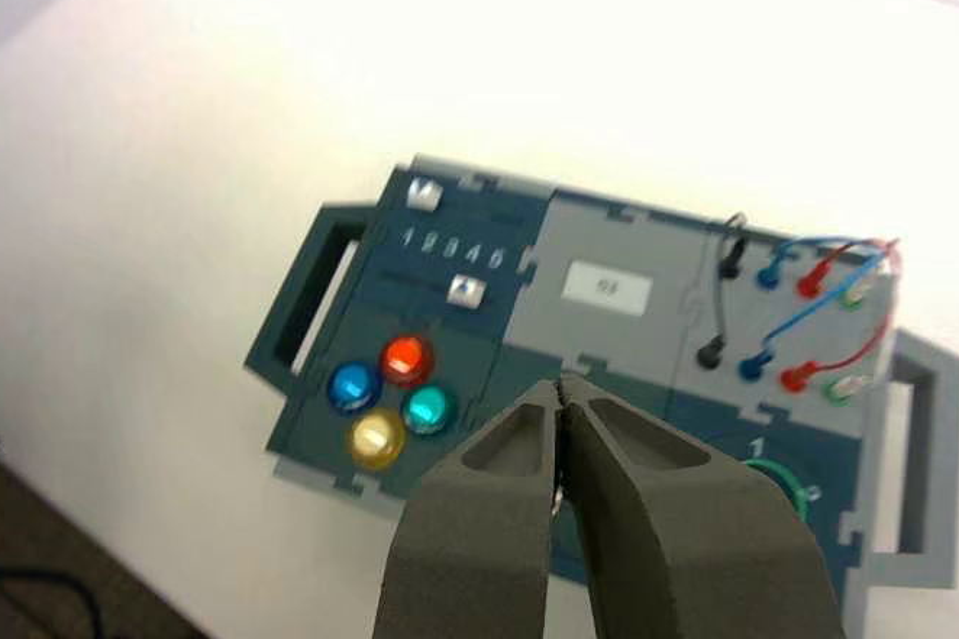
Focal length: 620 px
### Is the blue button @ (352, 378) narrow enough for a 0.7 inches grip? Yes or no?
no

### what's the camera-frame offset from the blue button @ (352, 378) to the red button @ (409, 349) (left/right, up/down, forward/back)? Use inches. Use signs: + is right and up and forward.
(1.2, 0.6, 0.2)

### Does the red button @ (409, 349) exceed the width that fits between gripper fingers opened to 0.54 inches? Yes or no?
yes

